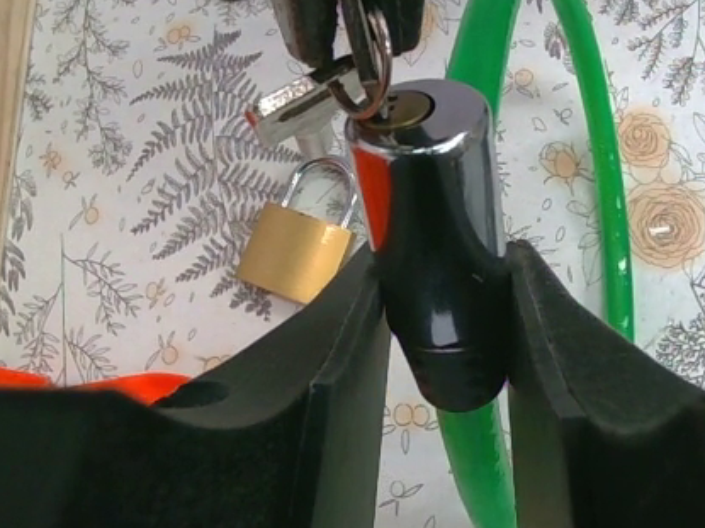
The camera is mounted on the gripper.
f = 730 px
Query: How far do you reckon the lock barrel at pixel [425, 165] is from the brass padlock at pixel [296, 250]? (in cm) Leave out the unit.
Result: 25.3
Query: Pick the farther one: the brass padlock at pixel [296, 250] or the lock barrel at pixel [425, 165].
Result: brass padlock
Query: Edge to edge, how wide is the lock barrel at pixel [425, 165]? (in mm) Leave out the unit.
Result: 20
